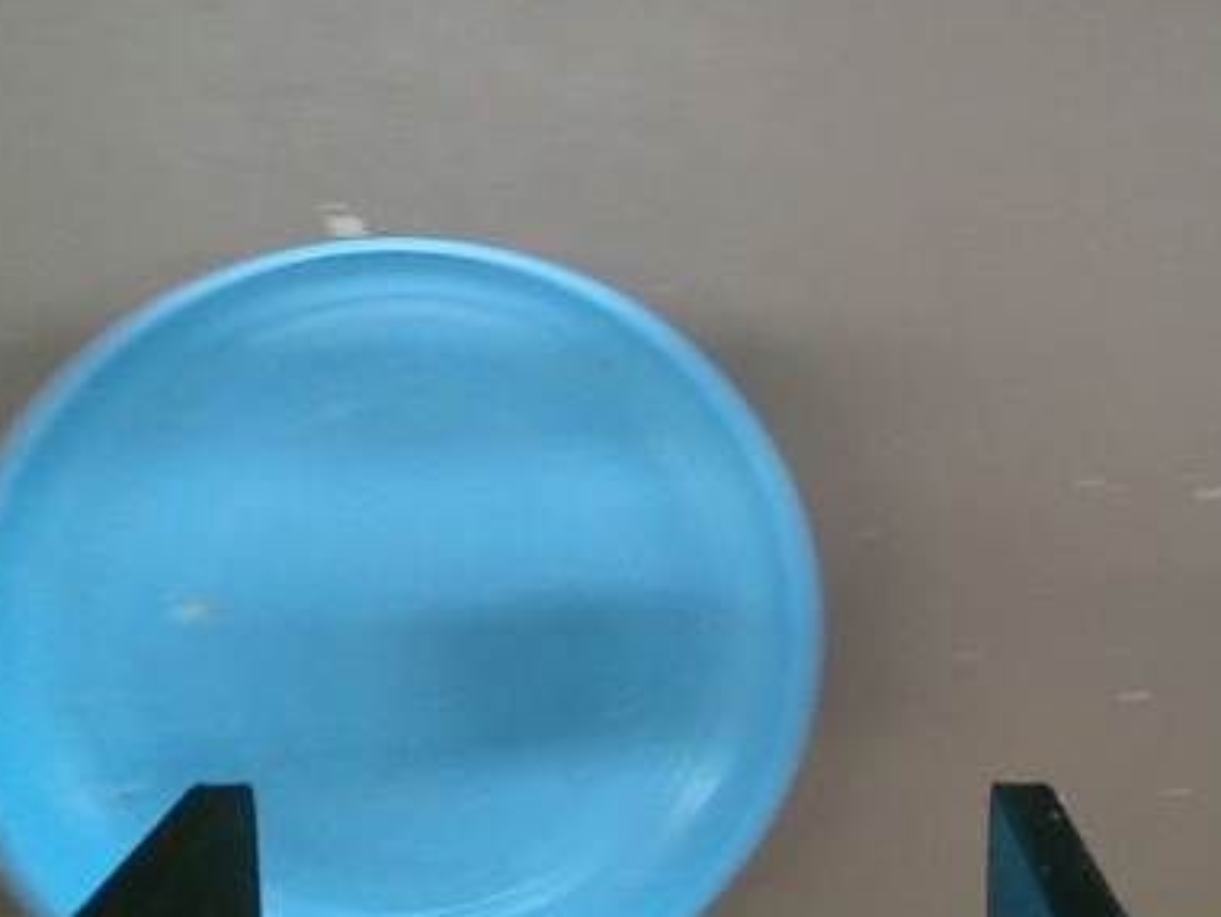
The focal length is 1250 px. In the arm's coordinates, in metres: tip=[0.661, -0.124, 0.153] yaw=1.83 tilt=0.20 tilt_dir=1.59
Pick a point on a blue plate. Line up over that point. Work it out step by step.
Blue plate: at (408, 537)
Where the gripper would land: (547, 510)
Error right in the picture ≈ -0.035 m
Error up in the picture ≈ -0.004 m
Picture right, in the arm's axes = (cos(yaw), sin(yaw)) = (cos(1.83), sin(1.83)) = (-0.256, 0.967)
Picture up, in the arm's axes = (-sin(yaw), cos(yaw)) = (-0.967, -0.256)
Move = error right * picture right + error up * picture up = -0.035 * (-0.256, 0.967) + (-0.004) * (-0.967, -0.256) = (0.013, -0.033) m
Goal = tip + move = (0.661, -0.124) + (0.013, -0.033) = (0.674, -0.157) m
Distance to move = sqrt(0.013^2 + (-0.033)^2) = 0.035 m
Already lined up (within 0.02 m)? 0.035 >= 0.02, so no
